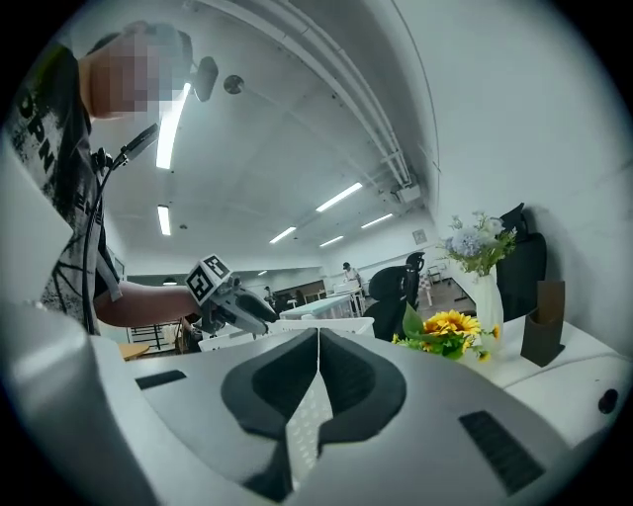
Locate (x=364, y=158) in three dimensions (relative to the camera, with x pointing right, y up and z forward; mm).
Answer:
(1094, 2284, 3087)

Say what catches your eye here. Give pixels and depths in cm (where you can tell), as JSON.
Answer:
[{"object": "desk", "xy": [564, 366]}, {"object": "sunflowers", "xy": [445, 324], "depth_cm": 23.3}, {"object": "brown holder", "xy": [546, 321]}]

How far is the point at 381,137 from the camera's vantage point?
184.6 centimetres

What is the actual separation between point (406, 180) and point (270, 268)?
16.959 feet

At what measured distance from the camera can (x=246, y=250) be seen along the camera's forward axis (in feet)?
17.00

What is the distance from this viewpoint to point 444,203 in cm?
216.2

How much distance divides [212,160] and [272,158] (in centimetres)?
120.3

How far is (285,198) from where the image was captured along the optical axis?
4.06 m

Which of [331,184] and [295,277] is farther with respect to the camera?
[295,277]

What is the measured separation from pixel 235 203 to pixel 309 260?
11.942ft

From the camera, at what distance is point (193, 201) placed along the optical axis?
3.06 m

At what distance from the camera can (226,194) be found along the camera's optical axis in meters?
3.26

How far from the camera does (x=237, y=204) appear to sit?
3745 mm

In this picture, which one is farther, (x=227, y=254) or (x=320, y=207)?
(x=227, y=254)

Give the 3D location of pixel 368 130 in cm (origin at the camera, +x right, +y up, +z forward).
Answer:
(65.1, 161.0, 155.0)

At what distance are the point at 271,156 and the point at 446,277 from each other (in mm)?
6582

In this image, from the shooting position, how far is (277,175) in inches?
124.79

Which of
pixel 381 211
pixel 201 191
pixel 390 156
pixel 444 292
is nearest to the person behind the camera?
pixel 390 156
